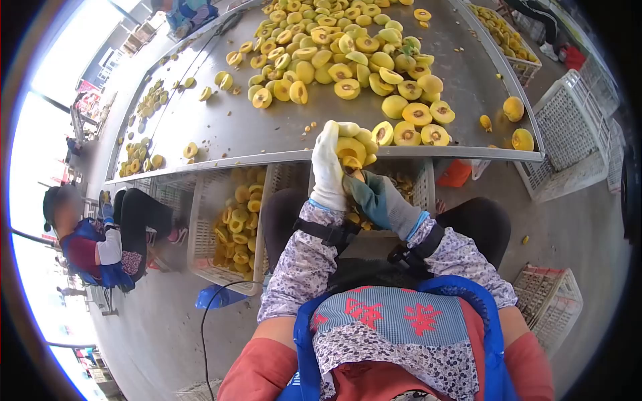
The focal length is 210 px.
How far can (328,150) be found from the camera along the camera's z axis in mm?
288

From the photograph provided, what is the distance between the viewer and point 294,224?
0.337 m

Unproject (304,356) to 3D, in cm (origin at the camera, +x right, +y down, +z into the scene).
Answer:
(-2.0, 16.2, 15.4)

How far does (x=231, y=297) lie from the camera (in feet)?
2.286

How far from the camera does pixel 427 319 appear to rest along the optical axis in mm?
192

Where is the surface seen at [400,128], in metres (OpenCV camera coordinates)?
(0.153, -0.128, 0.382)

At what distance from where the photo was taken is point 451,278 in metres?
0.250

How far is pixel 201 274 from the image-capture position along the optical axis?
604 millimetres

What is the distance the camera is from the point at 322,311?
24.0 cm

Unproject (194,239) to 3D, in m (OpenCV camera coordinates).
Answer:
(-0.502, 0.183, 0.665)

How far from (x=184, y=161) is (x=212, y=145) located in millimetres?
138

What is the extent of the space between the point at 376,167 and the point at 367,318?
23.31 inches

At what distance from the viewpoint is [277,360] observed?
0.551ft

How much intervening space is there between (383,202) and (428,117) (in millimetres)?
231

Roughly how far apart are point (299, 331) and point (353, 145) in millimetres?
263

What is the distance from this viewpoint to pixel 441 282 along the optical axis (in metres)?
0.266
